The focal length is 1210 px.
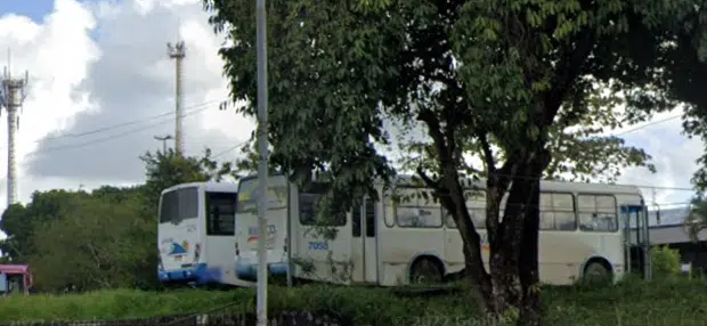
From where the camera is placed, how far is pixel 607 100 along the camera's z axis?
98.7ft

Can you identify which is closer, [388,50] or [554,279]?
[388,50]

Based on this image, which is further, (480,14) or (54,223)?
(54,223)

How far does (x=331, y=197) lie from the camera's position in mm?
18808

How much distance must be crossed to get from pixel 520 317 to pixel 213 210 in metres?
12.6

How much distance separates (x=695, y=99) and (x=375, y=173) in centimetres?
672

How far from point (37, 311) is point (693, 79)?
19.5 m

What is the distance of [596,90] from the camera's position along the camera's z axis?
85.4ft

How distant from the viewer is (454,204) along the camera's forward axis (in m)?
20.4

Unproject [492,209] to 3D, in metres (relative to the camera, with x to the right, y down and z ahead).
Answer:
(2.21, 0.74, 19.45)

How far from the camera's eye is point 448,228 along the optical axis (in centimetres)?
3117

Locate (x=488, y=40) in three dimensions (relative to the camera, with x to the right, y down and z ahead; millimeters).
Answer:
(1814, -1647, 16430)

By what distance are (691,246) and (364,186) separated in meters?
46.3

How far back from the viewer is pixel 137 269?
49918mm

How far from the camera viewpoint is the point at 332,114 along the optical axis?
686 inches

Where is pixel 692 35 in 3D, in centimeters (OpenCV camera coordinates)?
(463, -173, 1682)

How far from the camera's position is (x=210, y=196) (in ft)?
99.3

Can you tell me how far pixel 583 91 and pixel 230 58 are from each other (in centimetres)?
647

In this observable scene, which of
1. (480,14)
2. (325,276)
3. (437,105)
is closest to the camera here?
(480,14)

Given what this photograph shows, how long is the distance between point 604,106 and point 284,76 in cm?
1466

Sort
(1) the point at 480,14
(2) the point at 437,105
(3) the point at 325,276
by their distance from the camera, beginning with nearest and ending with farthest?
(1) the point at 480,14 < (2) the point at 437,105 < (3) the point at 325,276

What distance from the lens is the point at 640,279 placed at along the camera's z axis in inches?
1010

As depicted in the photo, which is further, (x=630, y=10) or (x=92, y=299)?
(x=92, y=299)
